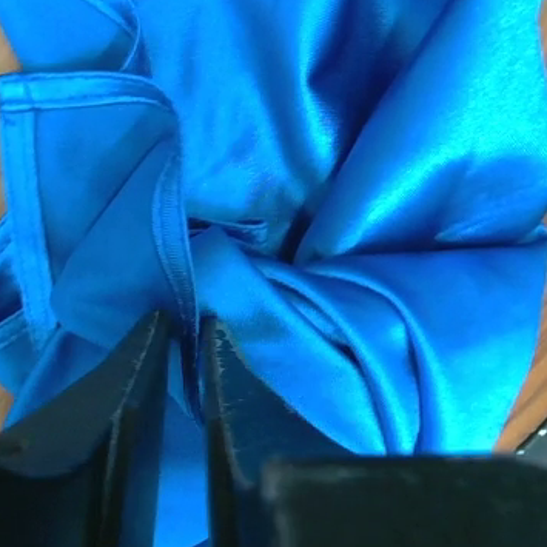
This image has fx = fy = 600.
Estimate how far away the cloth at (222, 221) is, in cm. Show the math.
Real size ≈ 15.4 cm
Endpoints: (0, 221), (541, 221)
Size in the image = 541 - 0 = 541 px
Depth = focal length · real size / size in the image = 600 · 15.4 / 541 = 17.1 cm
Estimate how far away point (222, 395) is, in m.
0.094
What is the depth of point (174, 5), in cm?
16.0
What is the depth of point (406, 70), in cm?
15.9
